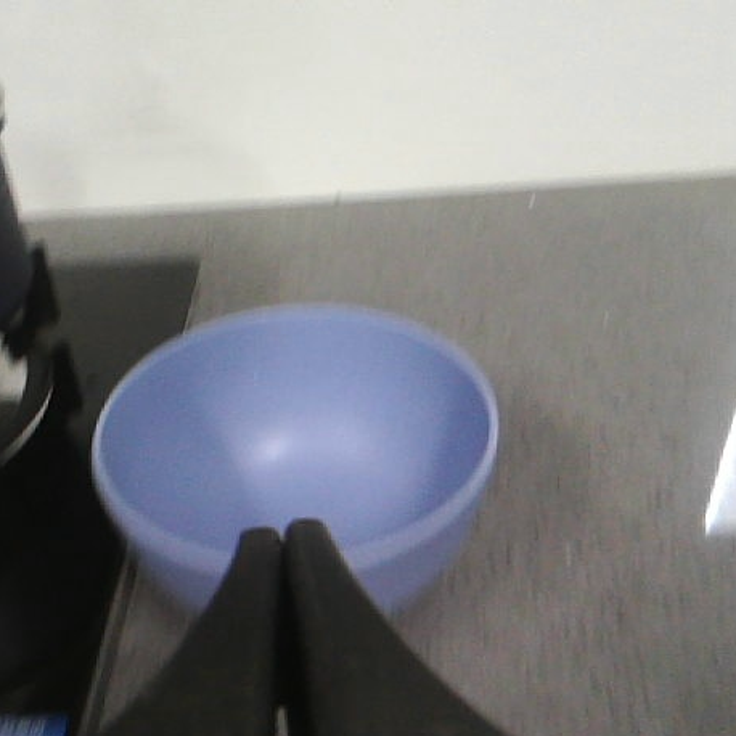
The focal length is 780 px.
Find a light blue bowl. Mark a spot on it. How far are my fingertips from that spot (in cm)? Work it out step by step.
Where the fingertips would meet: pixel (290, 582), depth ≈ 11.7 cm
Light blue bowl: pixel (341, 417), depth ≈ 37.3 cm
Ahead = object depth − fingertip depth = 37.3 − 11.7 = 25.6 cm
Right of the fingertips ≈ 2.6 cm
Down from the fingertips ≈ -0.9 cm
Straight-line distance = √(ahead² + right² + down²) = √(25.6² + 2.6² + (-0.9)²) = 25.7 cm
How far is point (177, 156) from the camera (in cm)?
62.5
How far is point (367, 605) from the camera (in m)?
0.089
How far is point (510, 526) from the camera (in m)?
0.339
